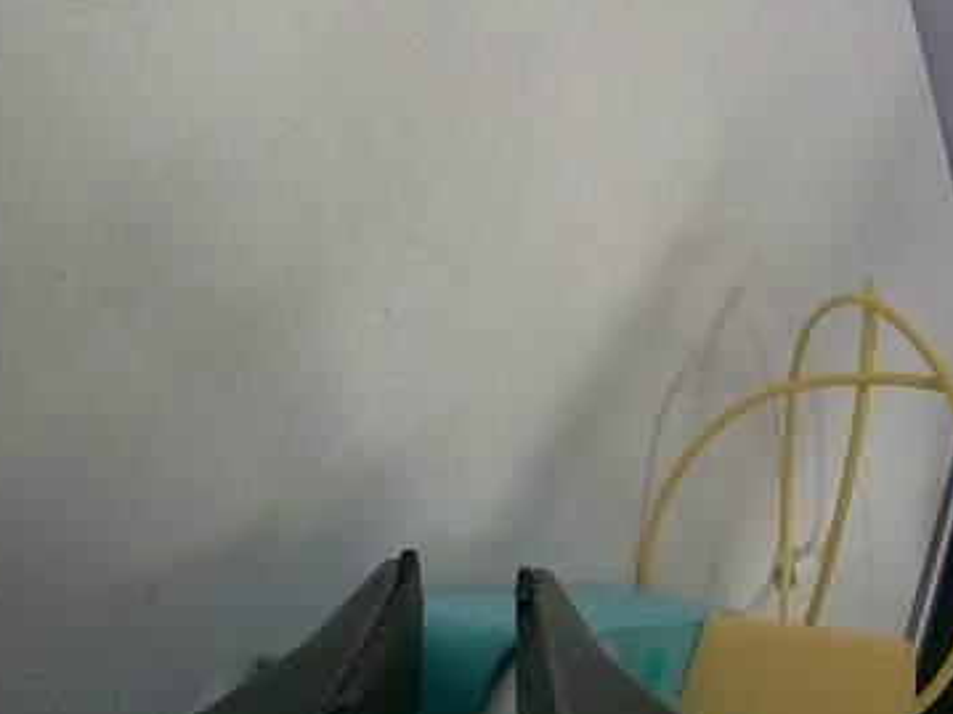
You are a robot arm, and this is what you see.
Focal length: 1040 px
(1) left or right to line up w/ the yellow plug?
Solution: right
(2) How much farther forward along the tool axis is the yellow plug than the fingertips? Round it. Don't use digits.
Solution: one centimetre
